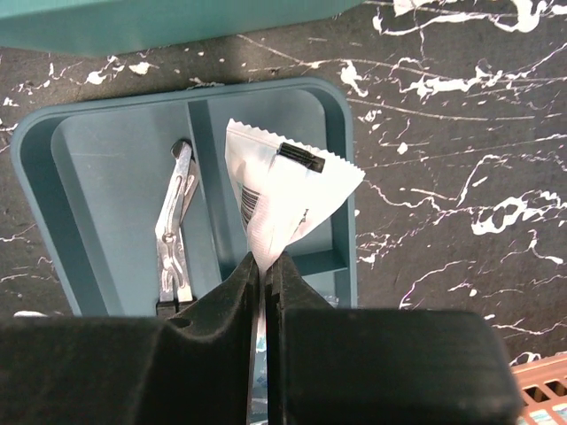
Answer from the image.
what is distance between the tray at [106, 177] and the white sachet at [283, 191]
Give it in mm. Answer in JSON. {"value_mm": 116}
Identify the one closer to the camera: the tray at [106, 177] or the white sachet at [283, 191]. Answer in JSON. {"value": "white sachet"}
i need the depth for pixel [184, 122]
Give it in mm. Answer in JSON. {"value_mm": 184}
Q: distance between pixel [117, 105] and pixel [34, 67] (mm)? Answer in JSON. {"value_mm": 49}
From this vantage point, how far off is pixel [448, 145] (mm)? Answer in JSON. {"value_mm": 219}
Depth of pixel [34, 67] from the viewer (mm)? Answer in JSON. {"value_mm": 163}
